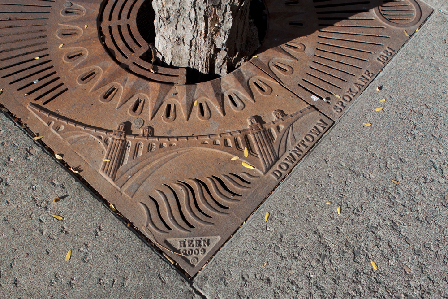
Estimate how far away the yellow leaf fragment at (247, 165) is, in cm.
220.7
